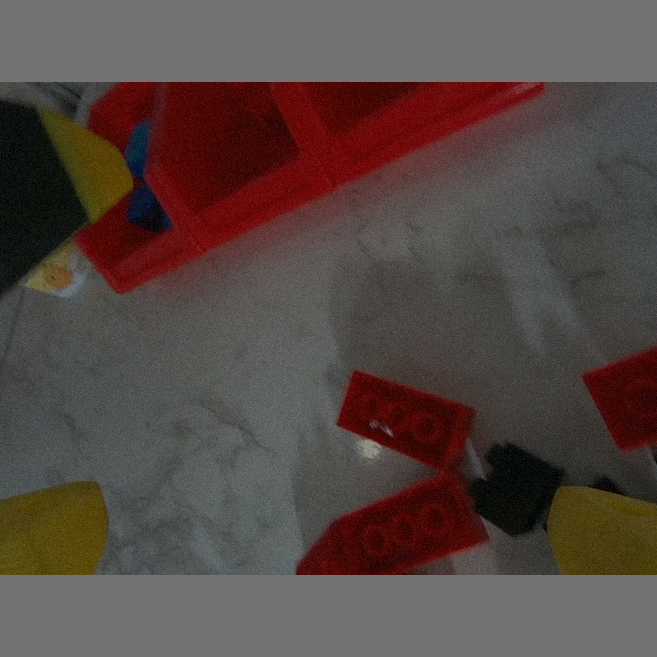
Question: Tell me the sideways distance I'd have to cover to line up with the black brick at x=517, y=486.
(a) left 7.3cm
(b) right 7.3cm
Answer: b

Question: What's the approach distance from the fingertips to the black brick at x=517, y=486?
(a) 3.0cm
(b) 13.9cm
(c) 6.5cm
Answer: c

